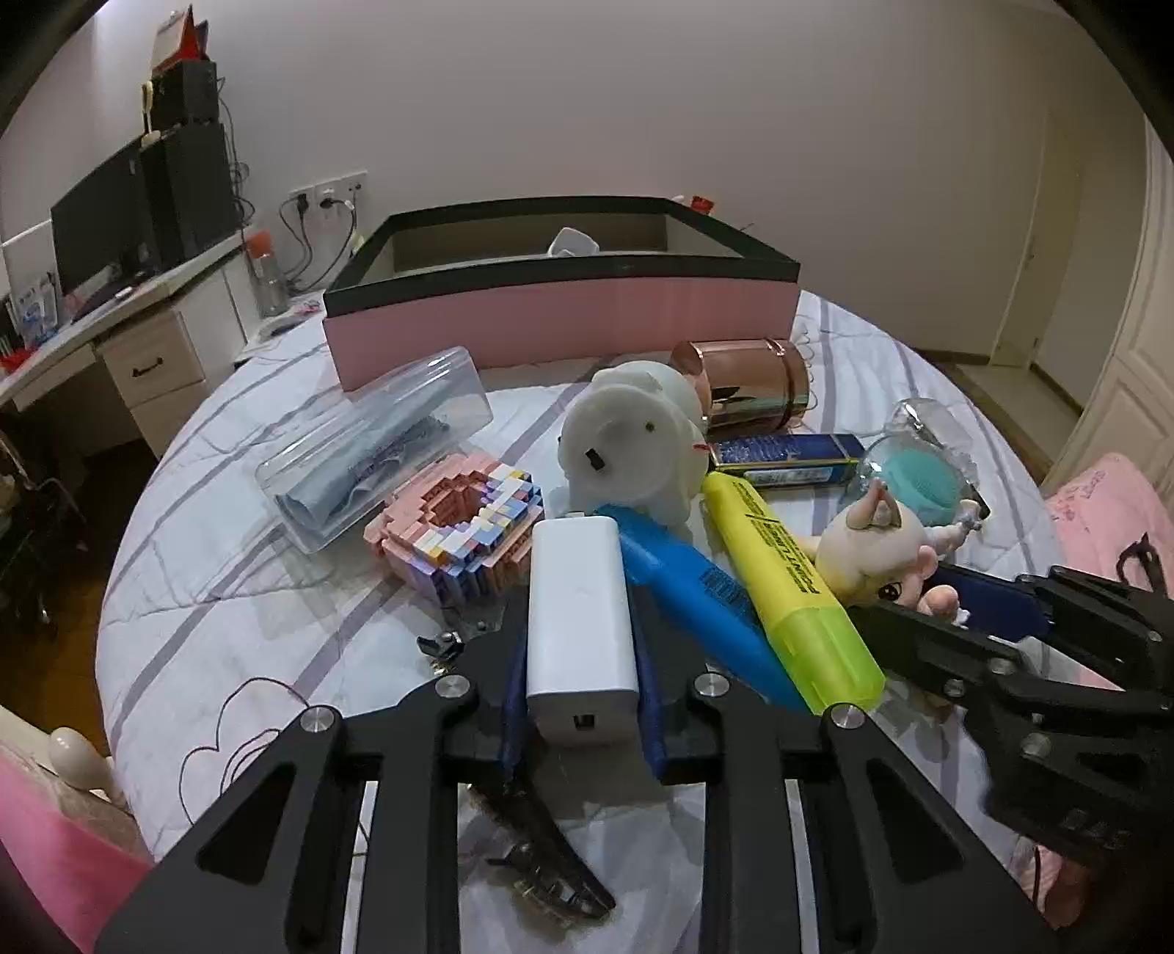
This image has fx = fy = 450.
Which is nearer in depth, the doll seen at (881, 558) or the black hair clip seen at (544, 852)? black hair clip
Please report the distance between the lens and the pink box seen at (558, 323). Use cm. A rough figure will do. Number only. 23
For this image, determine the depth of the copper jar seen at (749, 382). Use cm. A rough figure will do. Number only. 17
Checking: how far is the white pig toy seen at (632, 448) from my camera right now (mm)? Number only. 139
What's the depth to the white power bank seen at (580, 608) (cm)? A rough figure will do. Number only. 9
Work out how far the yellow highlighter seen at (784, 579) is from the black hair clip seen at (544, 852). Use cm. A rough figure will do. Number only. 9
